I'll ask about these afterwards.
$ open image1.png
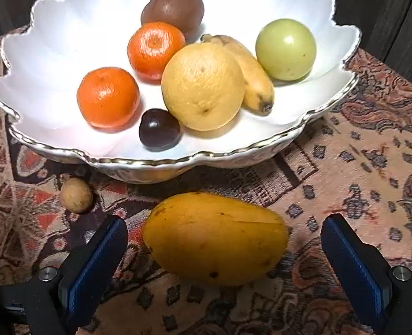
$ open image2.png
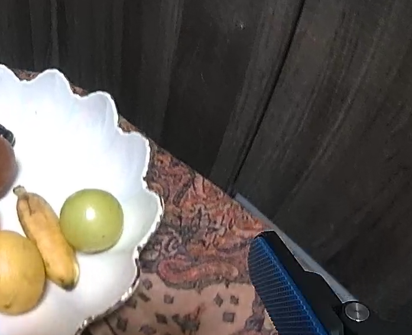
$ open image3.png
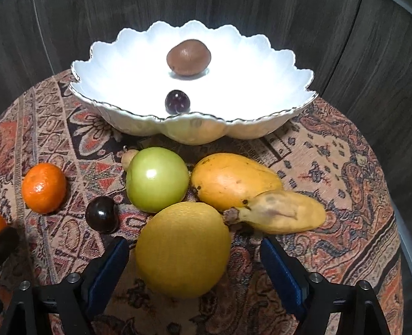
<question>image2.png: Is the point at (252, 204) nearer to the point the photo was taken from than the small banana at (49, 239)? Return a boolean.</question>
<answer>False</answer>
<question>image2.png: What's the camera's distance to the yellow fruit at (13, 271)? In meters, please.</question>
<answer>0.202 m</answer>
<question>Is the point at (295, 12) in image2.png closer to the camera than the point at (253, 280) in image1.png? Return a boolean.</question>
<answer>False</answer>
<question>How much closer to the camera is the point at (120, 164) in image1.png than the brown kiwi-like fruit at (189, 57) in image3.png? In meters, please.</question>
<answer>0.123 m</answer>
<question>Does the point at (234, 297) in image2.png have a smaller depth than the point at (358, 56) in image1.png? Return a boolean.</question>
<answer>False</answer>
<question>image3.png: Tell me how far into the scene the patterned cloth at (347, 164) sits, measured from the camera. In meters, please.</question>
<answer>0.198 m</answer>
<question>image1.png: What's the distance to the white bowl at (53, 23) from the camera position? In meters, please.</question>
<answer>0.205 m</answer>
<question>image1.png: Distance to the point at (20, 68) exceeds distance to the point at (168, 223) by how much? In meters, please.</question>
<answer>0.039 m</answer>
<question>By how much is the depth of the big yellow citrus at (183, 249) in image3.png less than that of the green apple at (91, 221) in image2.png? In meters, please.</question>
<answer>0.162 m</answer>
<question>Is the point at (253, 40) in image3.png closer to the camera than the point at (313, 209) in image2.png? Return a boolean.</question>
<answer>True</answer>
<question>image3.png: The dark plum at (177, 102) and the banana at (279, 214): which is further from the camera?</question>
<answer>The dark plum</answer>
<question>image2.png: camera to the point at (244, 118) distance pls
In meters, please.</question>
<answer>0.356 m</answer>
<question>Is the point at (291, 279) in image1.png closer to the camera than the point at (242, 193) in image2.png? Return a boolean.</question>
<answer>True</answer>
